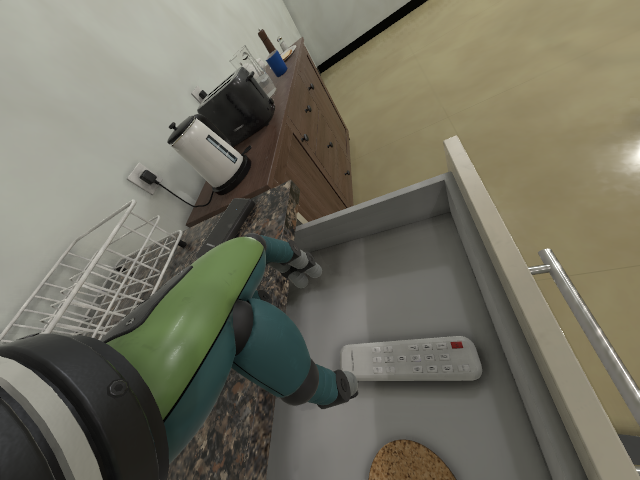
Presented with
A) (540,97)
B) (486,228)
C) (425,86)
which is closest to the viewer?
(486,228)

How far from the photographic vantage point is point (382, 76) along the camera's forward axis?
2313 mm

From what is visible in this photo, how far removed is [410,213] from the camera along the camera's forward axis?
1.255 ft

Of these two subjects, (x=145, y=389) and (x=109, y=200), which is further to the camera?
(x=109, y=200)

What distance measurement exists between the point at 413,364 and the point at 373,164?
1.621 m

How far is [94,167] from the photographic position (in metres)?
0.681

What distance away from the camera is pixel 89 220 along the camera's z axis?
0.638 metres

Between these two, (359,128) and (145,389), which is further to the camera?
(359,128)

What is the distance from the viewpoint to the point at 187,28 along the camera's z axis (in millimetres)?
1183

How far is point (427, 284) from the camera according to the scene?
337 millimetres

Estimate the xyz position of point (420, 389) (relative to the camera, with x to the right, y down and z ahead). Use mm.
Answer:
(123, 184, 280)

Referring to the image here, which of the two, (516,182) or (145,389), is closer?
(145,389)

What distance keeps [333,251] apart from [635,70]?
1.783 meters

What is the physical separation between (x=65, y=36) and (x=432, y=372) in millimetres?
1288

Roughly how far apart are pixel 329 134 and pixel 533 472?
153.2 cm

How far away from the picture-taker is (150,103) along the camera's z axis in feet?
2.925

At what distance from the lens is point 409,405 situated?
0.277 metres

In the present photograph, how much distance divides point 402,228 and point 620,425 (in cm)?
89.1

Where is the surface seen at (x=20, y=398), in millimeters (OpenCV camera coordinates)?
(-55, 29, 41)

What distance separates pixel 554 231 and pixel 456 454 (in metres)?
1.092

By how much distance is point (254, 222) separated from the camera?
1.328 feet

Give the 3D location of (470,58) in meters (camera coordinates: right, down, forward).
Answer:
(1.150, -1.387, 1.740)

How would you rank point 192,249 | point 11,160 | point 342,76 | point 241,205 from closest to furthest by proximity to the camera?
point 241,205, point 192,249, point 11,160, point 342,76
